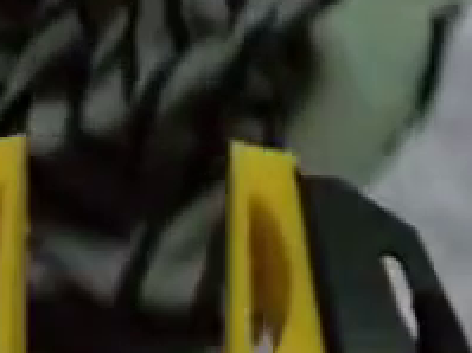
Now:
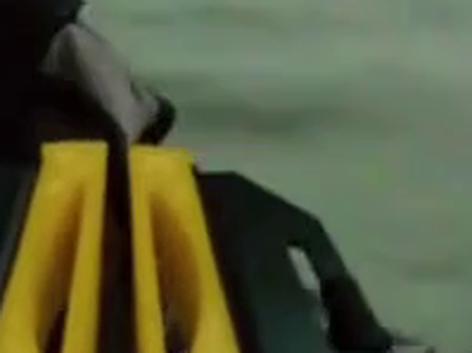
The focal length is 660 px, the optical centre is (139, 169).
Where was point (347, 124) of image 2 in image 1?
out of view
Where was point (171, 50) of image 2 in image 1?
out of view
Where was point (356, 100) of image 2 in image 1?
out of view
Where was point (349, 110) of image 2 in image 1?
out of view
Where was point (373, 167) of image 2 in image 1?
out of view
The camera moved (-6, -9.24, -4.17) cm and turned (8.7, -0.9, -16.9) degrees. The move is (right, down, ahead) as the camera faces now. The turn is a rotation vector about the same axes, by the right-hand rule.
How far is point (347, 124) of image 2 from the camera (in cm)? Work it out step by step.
Match in image 1: out of view, so can't triangulate
Estimated depth ≈ 61.4 cm
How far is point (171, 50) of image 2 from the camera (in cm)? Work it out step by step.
Match in image 1: out of view, so can't triangulate
Estimated depth ≈ 67.2 cm
